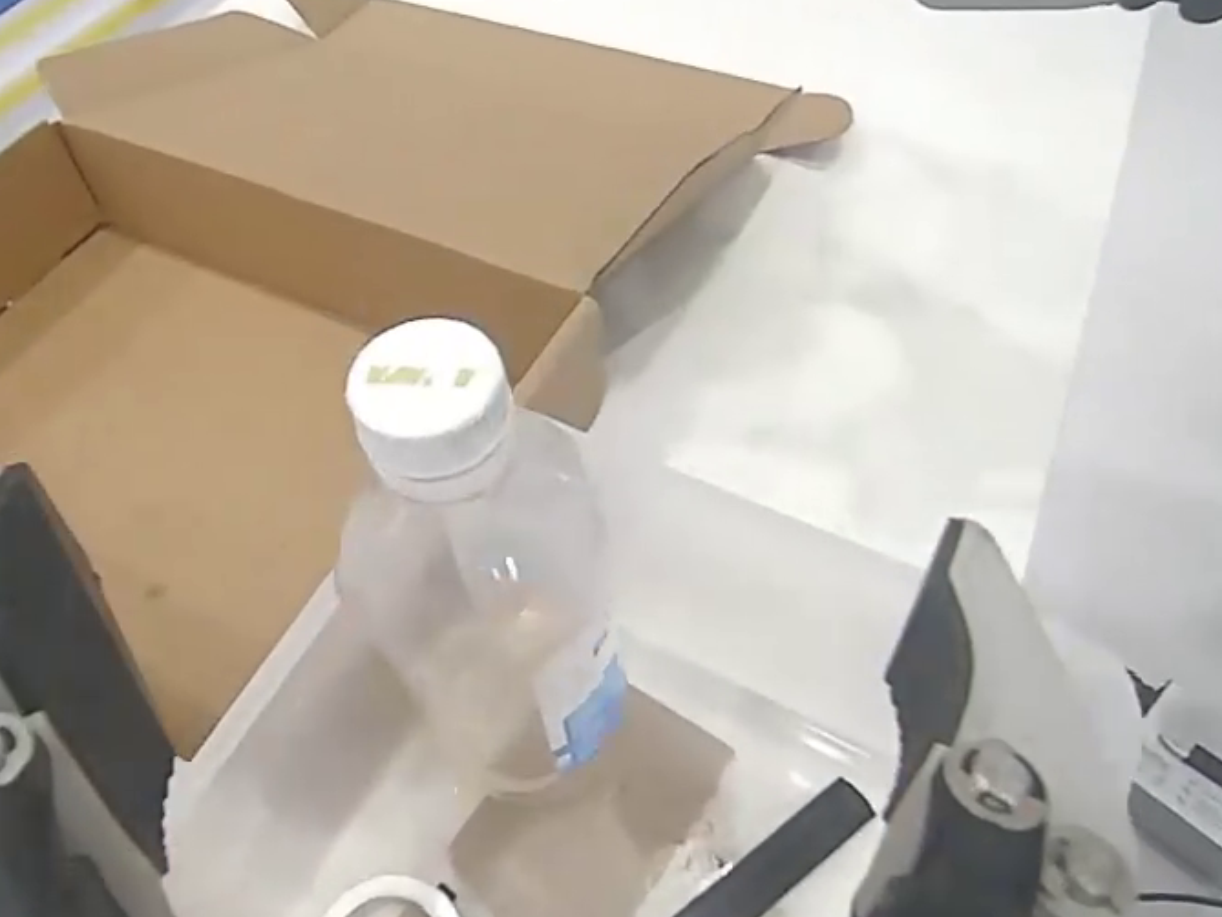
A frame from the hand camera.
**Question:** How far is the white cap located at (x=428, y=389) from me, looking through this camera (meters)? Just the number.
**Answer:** 0.159

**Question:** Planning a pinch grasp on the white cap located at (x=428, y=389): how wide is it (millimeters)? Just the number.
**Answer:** 28

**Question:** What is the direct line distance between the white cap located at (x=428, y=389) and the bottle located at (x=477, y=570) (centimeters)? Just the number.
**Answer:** 4.3

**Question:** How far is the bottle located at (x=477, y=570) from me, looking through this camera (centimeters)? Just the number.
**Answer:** 18.2

